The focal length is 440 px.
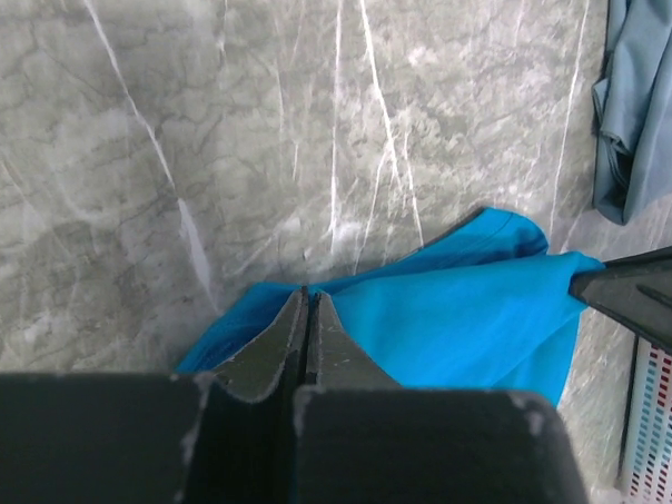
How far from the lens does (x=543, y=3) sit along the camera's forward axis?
25.0 cm

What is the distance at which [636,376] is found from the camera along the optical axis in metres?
0.49

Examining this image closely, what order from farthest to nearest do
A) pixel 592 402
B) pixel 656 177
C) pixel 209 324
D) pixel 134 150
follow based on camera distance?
1. pixel 592 402
2. pixel 656 177
3. pixel 209 324
4. pixel 134 150

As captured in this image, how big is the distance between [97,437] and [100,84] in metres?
0.12

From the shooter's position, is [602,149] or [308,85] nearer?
[308,85]

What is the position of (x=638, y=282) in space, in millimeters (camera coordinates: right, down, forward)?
(170, 17, 245)

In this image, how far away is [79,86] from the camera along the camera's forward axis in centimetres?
11.8

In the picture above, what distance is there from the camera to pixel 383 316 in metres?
0.17

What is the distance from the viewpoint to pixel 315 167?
17.3 centimetres

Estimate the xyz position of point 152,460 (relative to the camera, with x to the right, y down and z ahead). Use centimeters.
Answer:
(-1.3, 1.5, 3.0)

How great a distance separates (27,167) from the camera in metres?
0.12

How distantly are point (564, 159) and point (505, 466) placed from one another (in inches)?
12.58

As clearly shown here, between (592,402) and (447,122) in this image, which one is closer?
(447,122)

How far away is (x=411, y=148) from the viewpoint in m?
0.20

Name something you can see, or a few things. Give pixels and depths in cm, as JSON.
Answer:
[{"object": "dusty grey-blue shirt", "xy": [644, 91], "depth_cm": 30.3}]

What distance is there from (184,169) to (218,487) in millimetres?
116

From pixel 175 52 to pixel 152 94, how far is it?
0.048 feet

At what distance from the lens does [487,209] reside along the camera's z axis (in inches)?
9.65
